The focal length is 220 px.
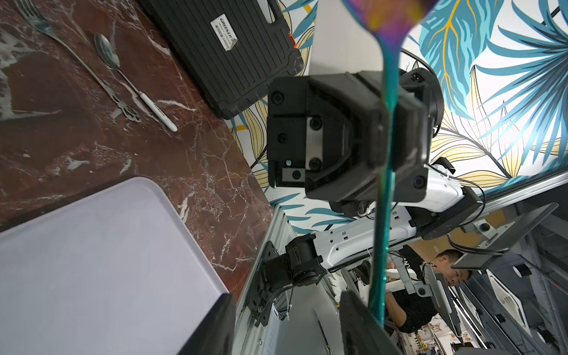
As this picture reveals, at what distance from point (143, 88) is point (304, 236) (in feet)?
1.388

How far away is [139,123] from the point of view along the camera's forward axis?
1.237 ft

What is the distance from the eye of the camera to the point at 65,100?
282 millimetres

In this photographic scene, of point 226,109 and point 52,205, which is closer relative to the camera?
point 52,205

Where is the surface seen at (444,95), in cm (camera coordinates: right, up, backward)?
(44.8, 21.4, -61.0)

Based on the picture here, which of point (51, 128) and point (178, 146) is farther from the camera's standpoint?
point (178, 146)

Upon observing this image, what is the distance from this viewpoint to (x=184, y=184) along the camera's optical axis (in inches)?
16.44

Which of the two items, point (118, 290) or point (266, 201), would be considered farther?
point (266, 201)

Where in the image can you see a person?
[451, 276]

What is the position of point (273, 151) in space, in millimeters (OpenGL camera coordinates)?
(-7, 15, -141)

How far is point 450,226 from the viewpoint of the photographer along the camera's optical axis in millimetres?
389

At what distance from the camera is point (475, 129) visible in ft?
2.071

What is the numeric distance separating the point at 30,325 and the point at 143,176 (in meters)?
0.195

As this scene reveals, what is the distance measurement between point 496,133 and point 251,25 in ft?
2.424

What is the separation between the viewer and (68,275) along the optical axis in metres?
0.216

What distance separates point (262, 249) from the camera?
22.88 inches

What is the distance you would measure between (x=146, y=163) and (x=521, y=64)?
0.901 meters

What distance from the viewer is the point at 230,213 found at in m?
0.516
